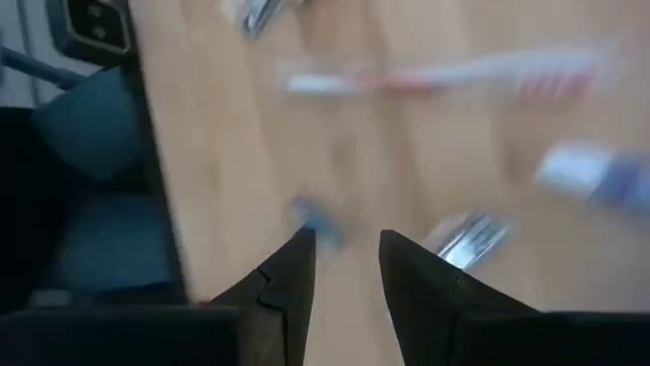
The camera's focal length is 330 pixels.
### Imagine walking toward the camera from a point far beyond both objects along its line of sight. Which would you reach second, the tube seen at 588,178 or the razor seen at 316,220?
The tube

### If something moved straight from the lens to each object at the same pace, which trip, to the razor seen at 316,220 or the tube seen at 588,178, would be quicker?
The tube

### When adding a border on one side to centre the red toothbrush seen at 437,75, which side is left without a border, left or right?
Left

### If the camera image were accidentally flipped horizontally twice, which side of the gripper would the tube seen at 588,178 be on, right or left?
Right

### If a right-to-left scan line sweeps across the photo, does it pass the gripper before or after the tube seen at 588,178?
After

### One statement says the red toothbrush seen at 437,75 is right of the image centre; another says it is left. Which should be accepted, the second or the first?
The first

